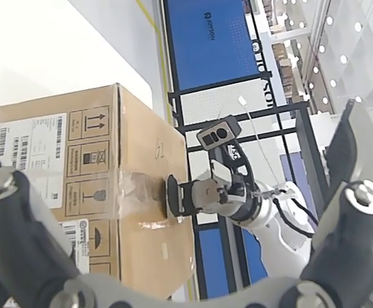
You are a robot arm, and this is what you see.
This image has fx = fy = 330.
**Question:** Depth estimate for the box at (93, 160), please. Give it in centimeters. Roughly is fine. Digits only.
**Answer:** 33

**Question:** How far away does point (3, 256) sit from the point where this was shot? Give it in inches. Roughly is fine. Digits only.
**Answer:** 3

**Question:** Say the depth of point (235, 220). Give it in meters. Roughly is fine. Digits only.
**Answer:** 0.52

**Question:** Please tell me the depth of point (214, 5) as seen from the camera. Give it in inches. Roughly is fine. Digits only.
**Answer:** 146

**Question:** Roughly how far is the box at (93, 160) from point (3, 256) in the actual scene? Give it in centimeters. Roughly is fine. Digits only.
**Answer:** 26

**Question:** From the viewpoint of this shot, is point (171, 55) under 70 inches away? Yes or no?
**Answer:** No.

